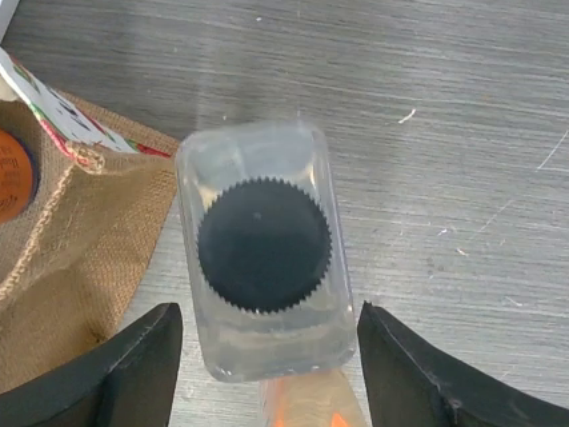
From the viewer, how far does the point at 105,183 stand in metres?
0.18

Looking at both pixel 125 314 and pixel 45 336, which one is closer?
pixel 45 336

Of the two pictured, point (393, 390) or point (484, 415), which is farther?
point (393, 390)

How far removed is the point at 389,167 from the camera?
1.040ft

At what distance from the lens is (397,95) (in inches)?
12.33

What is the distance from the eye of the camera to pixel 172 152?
0.31 metres

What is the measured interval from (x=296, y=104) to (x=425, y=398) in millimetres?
246

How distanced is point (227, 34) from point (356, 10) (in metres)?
0.07

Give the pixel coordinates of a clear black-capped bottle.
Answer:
(264,248)

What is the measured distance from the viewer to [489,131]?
0.32 metres

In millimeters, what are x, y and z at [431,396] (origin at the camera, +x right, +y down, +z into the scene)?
(23, 29, 81)

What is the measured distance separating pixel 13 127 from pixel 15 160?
3.5 centimetres

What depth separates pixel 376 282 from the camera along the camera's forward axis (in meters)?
0.32

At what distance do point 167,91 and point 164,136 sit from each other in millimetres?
26

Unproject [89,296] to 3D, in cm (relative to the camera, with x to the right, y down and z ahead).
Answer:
(-10.2, 4.4, 27.1)

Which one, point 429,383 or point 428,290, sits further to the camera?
point 428,290

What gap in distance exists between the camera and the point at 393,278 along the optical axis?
324mm

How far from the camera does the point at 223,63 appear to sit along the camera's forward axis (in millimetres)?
305
